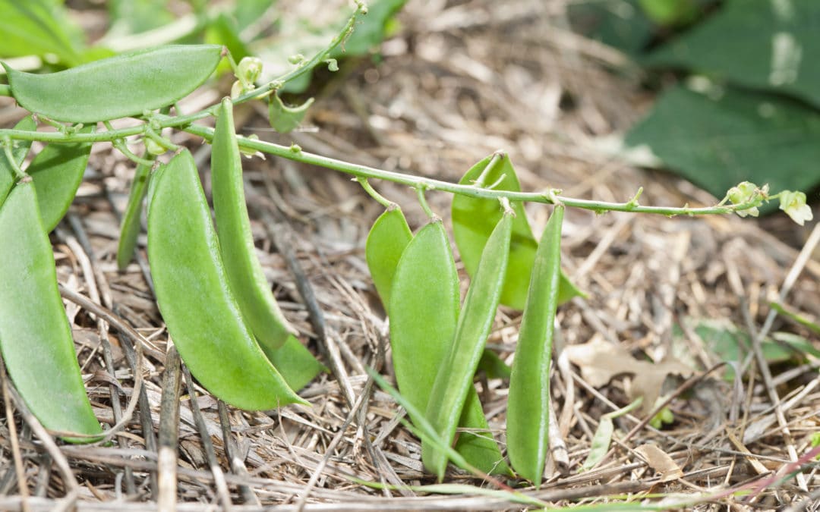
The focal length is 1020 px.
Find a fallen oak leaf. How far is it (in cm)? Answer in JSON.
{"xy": [622, 364], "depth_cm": 37.3}
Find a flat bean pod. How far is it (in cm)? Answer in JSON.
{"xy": [534, 359], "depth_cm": 29.4}
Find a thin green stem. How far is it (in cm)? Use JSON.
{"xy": [467, 190], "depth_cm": 31.7}
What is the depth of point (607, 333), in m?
0.400
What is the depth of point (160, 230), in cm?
30.0
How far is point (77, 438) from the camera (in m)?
0.284
